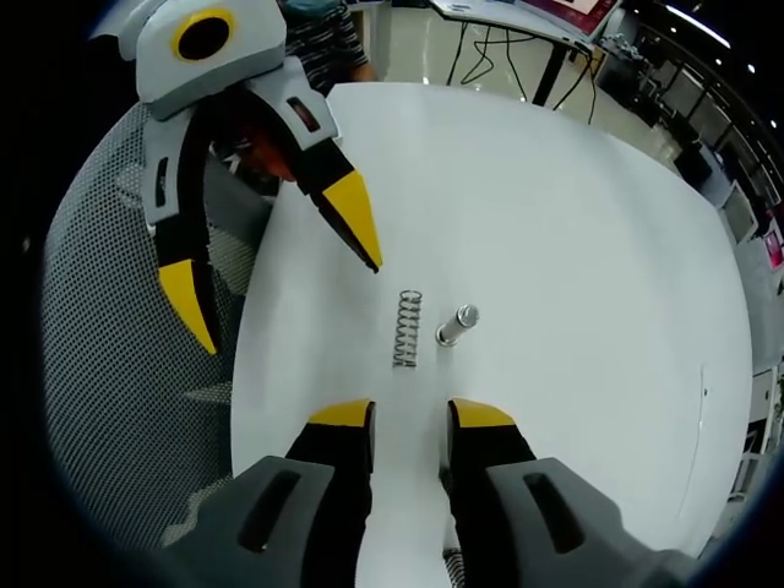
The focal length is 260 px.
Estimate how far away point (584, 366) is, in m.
0.172
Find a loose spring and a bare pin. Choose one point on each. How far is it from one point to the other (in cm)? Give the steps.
Loose spring: pixel (407, 328), depth ≈ 18.2 cm
Bare pin: pixel (456, 326), depth ≈ 13.3 cm
Difference in the image plane ≈ 2.6 cm
Depth difference = 18.2 - 13.3 = 4.9 cm
Distance = √(difference in the image plane² + depth difference²) = √(2.6² + 4.9²) = 5.5 cm
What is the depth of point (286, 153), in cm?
10.8
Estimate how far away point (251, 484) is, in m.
0.044
